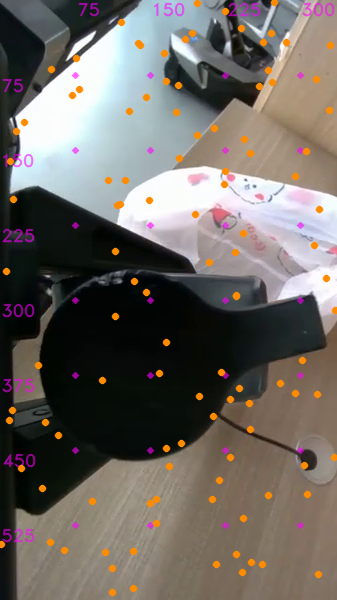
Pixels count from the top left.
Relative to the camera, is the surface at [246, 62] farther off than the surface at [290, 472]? Yep.
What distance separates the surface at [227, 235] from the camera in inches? 19.4in.
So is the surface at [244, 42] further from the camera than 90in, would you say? Nope.
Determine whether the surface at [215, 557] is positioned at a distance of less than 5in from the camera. Nope.
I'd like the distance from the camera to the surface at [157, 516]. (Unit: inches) 13.0in.
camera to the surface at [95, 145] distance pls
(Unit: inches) 55.2in.
